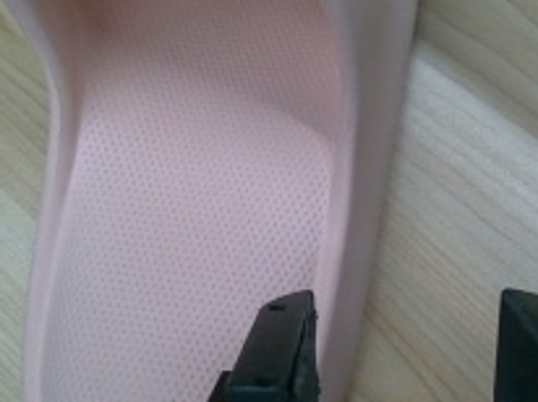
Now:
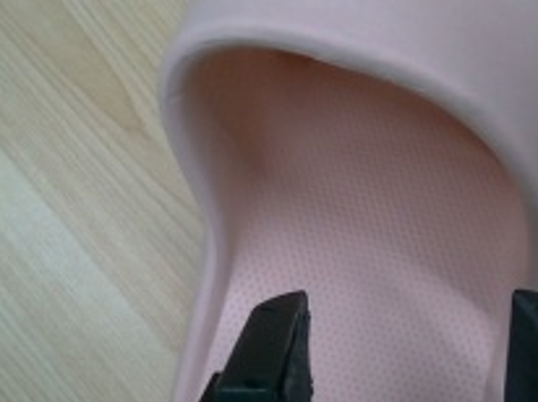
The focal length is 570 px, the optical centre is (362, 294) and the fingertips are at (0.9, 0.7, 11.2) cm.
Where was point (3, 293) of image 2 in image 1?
out of view
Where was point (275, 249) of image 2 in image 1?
[126, 106]
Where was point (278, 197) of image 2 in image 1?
[122, 52]
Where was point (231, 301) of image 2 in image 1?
[79, 163]
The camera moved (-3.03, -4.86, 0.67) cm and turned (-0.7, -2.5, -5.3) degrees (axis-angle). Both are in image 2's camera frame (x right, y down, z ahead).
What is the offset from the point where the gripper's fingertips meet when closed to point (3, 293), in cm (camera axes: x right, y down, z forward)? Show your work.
Match in image 1: out of view, so can't triangulate
Depth by eye ≈ 18.2 cm
Right of the camera = (x − centre x) × depth / focal length = (3 − 362) × 18.2 / 570 = -11.5 cm
Down from the camera = (y − centre y) × depth / focal length = (293 − 294) × 18.2 / 570 = 0.0 cm
From the fingertips = (right, down, depth) − fingertips = (-11.5, 0.0, 18.2) − (0.9, 0.7, 11.2) = (-12.4, -0.7, 7.0) cm
Between the fingers? no
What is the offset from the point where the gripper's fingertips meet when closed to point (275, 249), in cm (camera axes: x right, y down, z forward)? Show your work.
Match in image 1: (126, 106)
Lens distortion: small
Without the rotation = (126, 106) rotated by (0.7, 2.5, 5.3) degrees = (172, 82)
Shift in y = 82 − 249 = -167 px
Pixels from centre = 82 − 294 = -212 px
Depth = (focal length × move down − pixels from centre × move ahead) / shift = (570 × (-4.86) − (-212) × 0.67) / (-167) = (-2770.2 − (-142.04)) / (-167) = -2628.16 / (-167) = 15.7 cm
Right of the camera = (x − centre x) × depth / focal length = (275 − 362) × 15.7 / 570 = -2.4 cm
Down from the camera = (y − centre y) × depth / focal length = (249 − 294) × 15.7 / 570 = -1.2 cm
From the fingertips = (right, down, depth) − fingertips = (-2.4, -1.2, 15.7) − (0.9, 0.7, 11.2) = (-3.3, -1.9, 4.5) cm
Between the fingers? no
